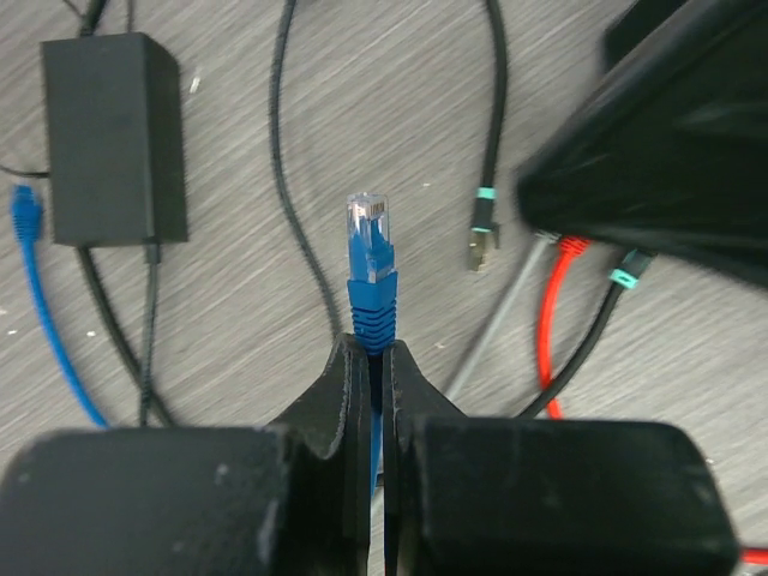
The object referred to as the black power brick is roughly 4.1 inches long.
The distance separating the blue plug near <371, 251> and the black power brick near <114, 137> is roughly 7.4 inches.
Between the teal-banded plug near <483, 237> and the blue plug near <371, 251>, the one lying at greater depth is the teal-banded plug.
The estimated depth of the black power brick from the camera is 9.2 inches.
